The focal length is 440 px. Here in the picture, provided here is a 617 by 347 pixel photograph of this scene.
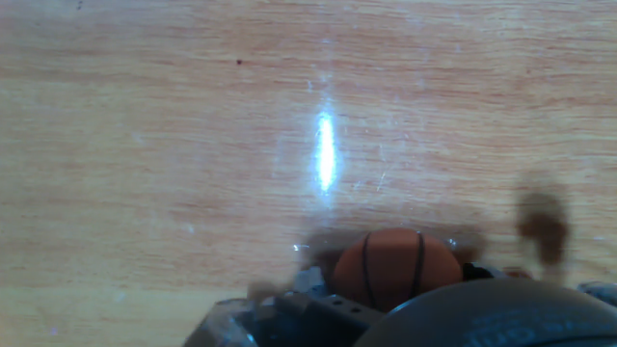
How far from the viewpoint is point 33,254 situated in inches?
9.39

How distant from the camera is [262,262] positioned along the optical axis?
0.766 ft

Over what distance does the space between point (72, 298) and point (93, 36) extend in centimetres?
14.3

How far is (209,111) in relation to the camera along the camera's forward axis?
236 mm

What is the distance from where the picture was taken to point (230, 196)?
9.24 inches

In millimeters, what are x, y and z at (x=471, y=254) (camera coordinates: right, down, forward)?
(82, 41, 229)

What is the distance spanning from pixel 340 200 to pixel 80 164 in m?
0.143

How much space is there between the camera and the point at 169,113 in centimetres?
23.7

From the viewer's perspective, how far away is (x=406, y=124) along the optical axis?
232mm

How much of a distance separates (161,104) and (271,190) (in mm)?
76

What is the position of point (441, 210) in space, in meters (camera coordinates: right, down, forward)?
(0.066, 0.018, 0.230)

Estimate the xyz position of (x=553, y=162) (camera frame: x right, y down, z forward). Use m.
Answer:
(0.124, -0.007, 0.228)

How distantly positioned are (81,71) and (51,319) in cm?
13.6

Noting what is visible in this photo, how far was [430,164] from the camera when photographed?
0.757 ft

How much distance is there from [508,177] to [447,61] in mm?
69

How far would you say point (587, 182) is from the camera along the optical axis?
0.744 feet

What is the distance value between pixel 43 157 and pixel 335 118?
0.526ft

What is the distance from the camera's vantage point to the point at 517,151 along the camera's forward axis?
0.750 feet
